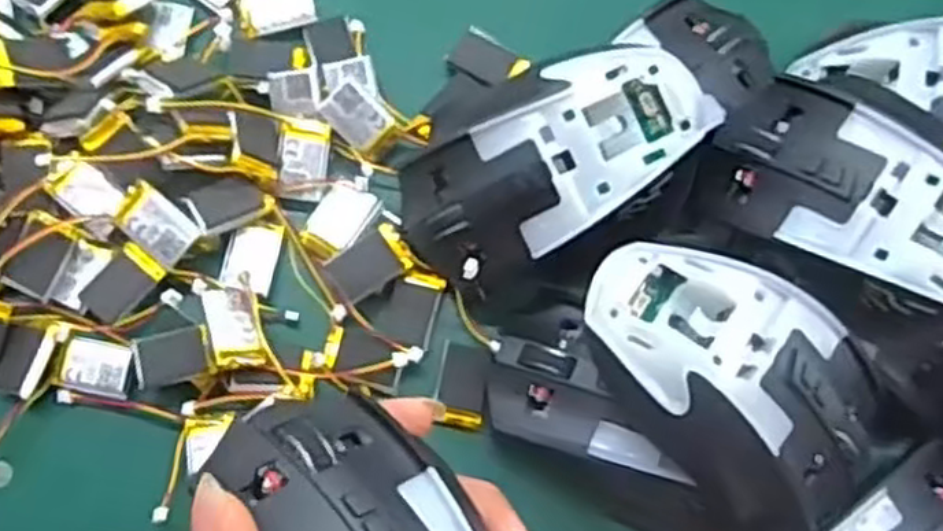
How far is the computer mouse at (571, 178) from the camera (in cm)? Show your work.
Edges: (413, 250), (675, 56)
Physical span ≈ 12.3 cm
Apparent span = sqrt((675 - 413)^2 + (250 - 56)^2) = 326 px
Focal length ≈ 970 px
Distance = focal length * physical span / apparent span = 970 * 12.3 / 326 = 36.6 cm
